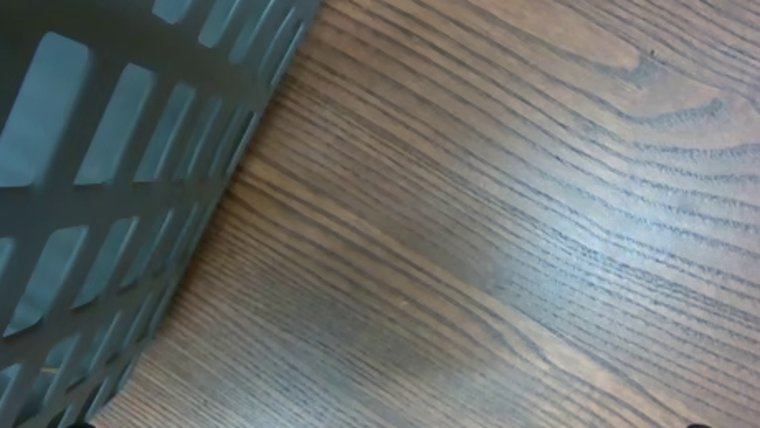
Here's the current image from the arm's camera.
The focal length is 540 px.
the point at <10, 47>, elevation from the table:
176 millimeters.
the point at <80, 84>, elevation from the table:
156 millimeters.
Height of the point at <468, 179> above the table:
0 millimeters.
